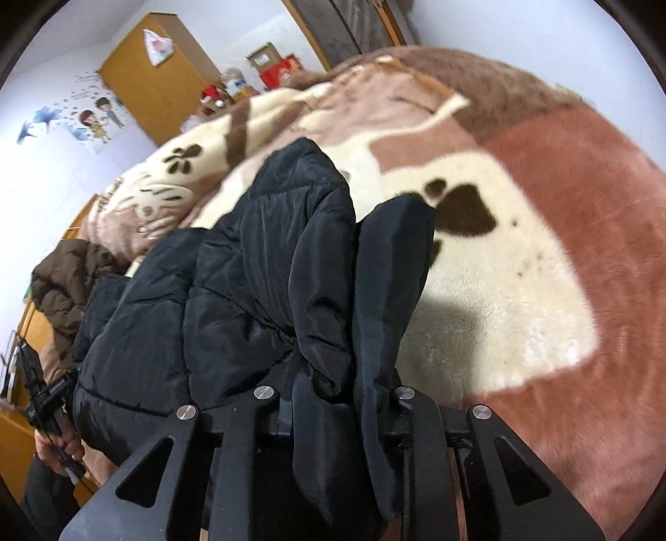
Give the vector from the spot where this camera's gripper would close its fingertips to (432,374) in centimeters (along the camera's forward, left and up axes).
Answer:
(5.0, -7.8, -3.8)

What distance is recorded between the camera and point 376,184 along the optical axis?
0.315m

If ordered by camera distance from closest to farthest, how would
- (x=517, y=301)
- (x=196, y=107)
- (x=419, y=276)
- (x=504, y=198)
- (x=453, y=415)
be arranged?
(x=453, y=415), (x=419, y=276), (x=517, y=301), (x=504, y=198), (x=196, y=107)

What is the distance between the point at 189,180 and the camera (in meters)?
0.610

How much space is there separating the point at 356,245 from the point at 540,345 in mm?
158

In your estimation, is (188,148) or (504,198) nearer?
(504,198)

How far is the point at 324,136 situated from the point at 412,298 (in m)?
0.512

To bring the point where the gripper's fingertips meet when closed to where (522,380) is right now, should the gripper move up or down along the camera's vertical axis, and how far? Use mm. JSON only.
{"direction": "down", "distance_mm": 37}

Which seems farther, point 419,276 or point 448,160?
point 448,160

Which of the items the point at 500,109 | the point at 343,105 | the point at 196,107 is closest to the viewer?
the point at 500,109

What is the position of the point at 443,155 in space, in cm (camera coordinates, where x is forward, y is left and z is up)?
(28.1, -14.5, 16.0)

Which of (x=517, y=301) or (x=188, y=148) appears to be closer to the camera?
(x=517, y=301)

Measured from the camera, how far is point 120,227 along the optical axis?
0.587 metres

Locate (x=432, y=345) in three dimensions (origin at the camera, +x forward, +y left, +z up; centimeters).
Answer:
(19.0, -8.2, -5.3)

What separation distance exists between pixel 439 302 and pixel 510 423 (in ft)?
0.384

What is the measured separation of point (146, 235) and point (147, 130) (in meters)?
2.117

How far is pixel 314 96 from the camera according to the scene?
0.644 metres

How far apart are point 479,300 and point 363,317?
136mm

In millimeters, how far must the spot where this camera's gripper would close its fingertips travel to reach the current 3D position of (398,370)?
94

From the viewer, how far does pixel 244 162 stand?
2.160 ft

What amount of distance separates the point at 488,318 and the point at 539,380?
6.6cm

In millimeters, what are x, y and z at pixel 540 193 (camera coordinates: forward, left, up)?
(170, -195, 81)

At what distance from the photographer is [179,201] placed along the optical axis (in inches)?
24.56

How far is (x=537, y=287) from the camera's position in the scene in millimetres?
152

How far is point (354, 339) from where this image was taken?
0.095 metres

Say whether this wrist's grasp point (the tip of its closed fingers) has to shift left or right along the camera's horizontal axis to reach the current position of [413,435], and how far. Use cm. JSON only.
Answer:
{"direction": "right", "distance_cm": 2.2}

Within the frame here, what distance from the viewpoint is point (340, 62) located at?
203.8cm
